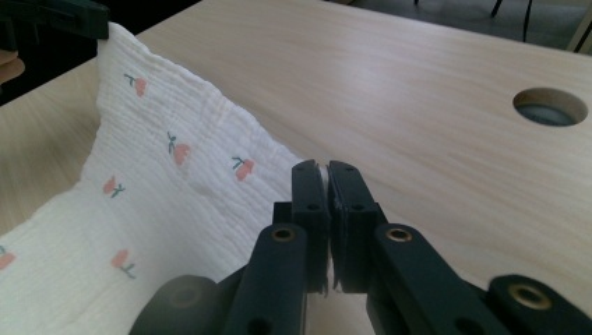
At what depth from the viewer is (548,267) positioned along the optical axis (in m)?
0.17

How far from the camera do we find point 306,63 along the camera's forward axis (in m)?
0.35

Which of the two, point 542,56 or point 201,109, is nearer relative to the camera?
point 201,109

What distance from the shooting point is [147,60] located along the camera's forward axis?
0.768 feet

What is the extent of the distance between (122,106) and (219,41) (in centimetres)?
22.1

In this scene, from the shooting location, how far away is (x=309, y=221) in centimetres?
7.7

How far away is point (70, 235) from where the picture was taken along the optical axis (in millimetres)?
250

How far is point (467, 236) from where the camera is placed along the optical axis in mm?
190

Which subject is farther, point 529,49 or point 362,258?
point 529,49

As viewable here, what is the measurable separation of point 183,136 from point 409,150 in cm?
17.5

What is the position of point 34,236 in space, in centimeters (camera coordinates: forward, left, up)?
(25.7, 22.2, -5.9)

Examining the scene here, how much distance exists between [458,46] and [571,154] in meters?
0.16

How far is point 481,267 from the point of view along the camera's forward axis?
0.580 feet

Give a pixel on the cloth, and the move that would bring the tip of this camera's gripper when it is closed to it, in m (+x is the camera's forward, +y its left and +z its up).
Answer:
(140, 210), offset (0.131, 0.134, -0.028)

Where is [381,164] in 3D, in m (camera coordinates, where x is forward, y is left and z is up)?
(0.239, -0.068, 0.002)

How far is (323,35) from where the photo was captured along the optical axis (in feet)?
1.28

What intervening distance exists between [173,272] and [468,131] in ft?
0.81

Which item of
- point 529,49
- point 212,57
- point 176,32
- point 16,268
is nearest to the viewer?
point 16,268
